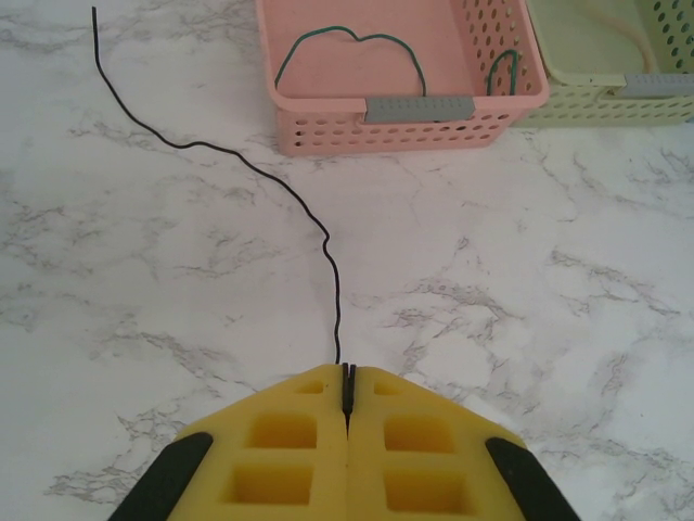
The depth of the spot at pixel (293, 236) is 0.339 m.
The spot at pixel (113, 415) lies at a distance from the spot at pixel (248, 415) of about 0.266 m.
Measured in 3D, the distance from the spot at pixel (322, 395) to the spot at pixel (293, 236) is 0.267 m.
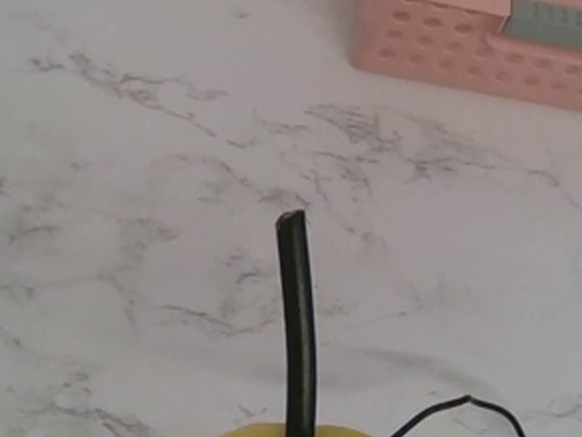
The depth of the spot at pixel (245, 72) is 0.398 m.
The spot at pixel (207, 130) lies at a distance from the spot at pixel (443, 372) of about 0.161 m.
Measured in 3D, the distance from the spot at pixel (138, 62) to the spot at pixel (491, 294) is 0.209 m.
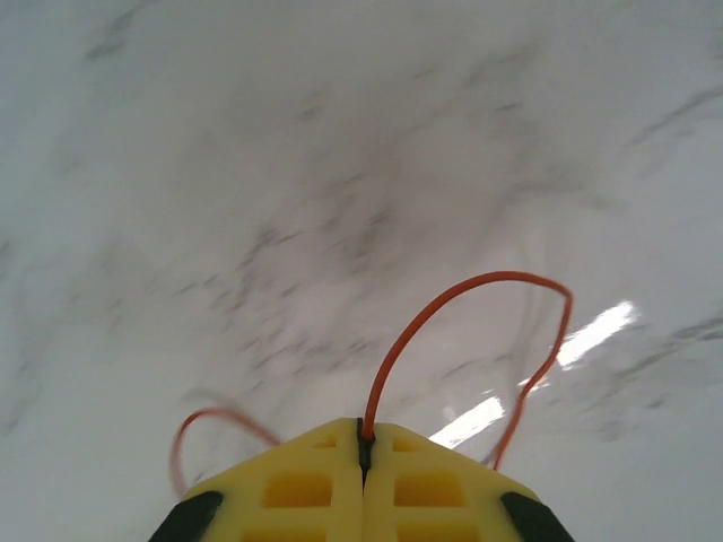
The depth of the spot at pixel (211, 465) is 0.154 m.
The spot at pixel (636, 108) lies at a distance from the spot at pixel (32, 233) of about 0.176 m.
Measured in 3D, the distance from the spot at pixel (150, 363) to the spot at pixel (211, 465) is 0.042 m.
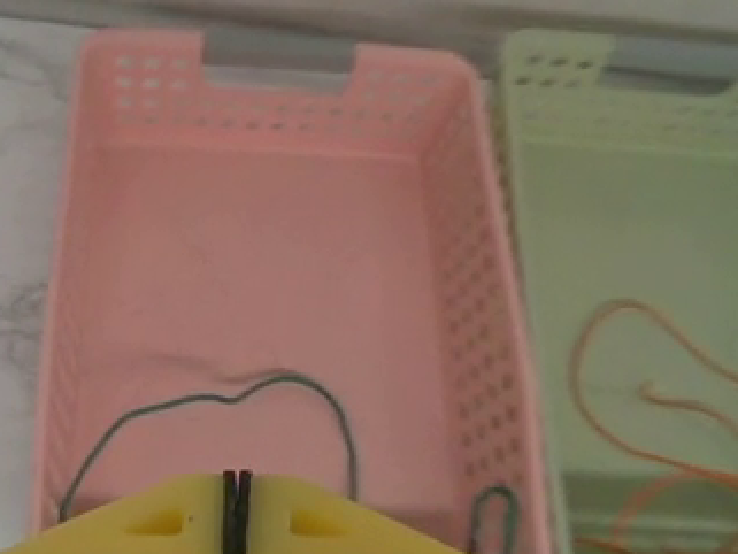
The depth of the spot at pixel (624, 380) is 0.515 m.
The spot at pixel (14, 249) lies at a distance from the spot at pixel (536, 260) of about 0.295 m.
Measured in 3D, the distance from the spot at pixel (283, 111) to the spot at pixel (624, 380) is 0.237 m.
